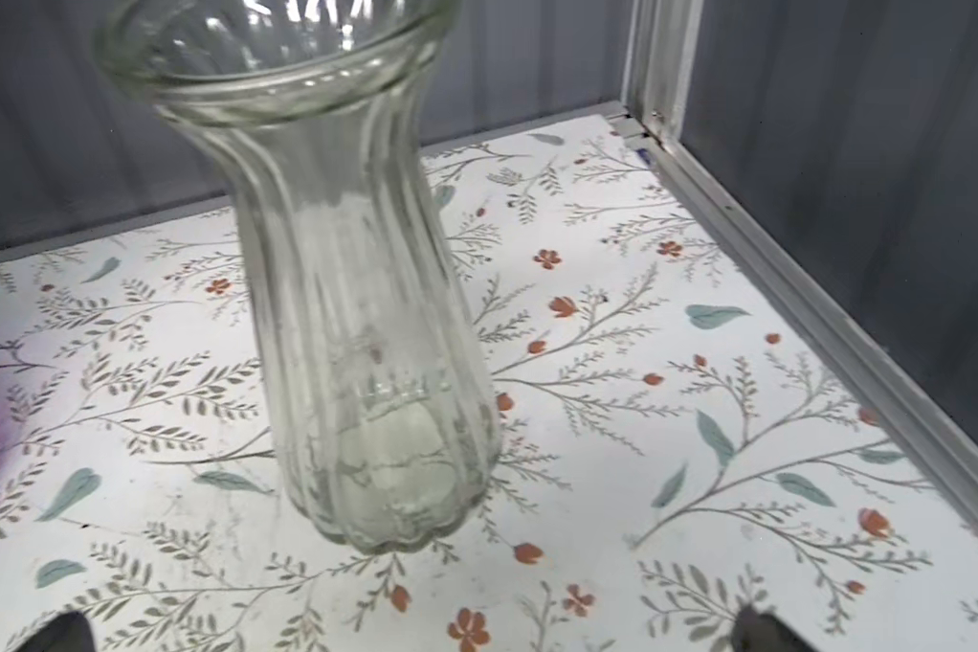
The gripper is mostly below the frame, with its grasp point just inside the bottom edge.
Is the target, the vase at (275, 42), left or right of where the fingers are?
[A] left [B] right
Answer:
A
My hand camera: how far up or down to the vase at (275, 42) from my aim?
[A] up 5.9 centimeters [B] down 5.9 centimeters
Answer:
A
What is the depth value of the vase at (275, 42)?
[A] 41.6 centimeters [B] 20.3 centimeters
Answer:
B
